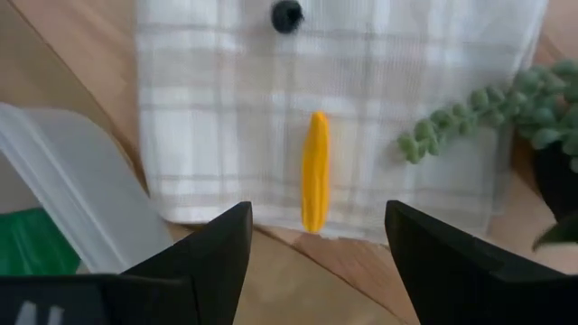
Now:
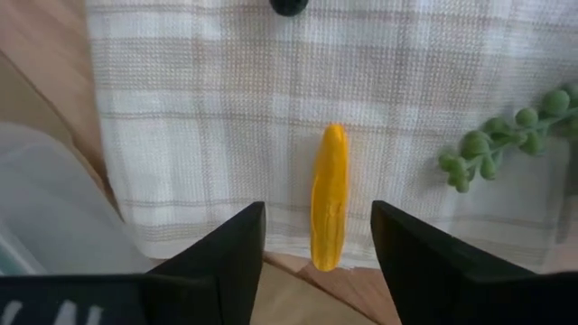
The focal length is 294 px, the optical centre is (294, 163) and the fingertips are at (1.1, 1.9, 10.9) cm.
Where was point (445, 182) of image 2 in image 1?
[404, 159]
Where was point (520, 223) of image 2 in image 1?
[464, 193]
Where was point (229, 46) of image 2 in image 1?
[241, 56]
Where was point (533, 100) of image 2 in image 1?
[464, 97]
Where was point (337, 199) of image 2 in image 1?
[322, 170]
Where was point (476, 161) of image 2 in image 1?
[425, 141]
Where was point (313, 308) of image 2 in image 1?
[305, 277]
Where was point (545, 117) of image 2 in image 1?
[474, 110]
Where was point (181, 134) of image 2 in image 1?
[203, 122]
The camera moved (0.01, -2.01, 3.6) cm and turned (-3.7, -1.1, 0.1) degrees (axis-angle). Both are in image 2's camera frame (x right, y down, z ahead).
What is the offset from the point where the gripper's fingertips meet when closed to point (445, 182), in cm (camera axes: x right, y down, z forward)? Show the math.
In image 1: (404, 159)
Lens distortion: small
With the camera's turn undone = (404, 159) rotated by (3.7, 1.1, -0.1) degrees = (411, 140)
Disparity in y = 140 - 182 = -42 px
Pixels from centre = 140 - 163 = -23 px
Depth = (focal length * move down - pixels from centre * move ahead) / disparity = (294 * (-2.01) - (-23) * 3.6) / (-42) = (-590.94 - (-82.8)) / (-42) = -508.14 / (-42) = 12.1 cm
Right of the camera = (x - centre x) * depth / focal length = (445 - 294) * 12.1 / 294 = 6.2 cm
Down from the camera = (y - centre y) * depth / focal length = (182 - 163) * 12.1 / 294 = 0.8 cm
From the fingertips = (right, down, depth) - fingertips = (6.2, 0.8, 12.1) - (1.1, 1.9, 10.9) = (5.1, -1.1, 1.2) cm
Is that point where the fingertips would close? no
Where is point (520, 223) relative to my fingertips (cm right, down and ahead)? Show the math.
In image 1: (464, 193)
Lens distortion: small
With the camera's turn undone = (464, 193) rotated by (3.7, 1.1, -0.1) degrees = (471, 174)
Disparity in x = 471 - 520 = -49 px
Pixels from centre = 471 - 294 = 177 px
Depth = (focal length * move right - pixels from centre * move ahead) / disparity = (294 * 0.01 - 177 * 3.6) / (-49) = (2.94 - 637.2) / (-49) = -634.26 / (-49) = 12.9 cm
Right of the camera: about 10.1 cm
Down from the camera: about 2.7 cm
From the fingertips = (right, down, depth) - fingertips = (10.1, 2.7, 12.9) - (1.1, 1.9, 10.9) = (9.0, 0.8, 2.0) cm
Is that point where the fingertips would close? no
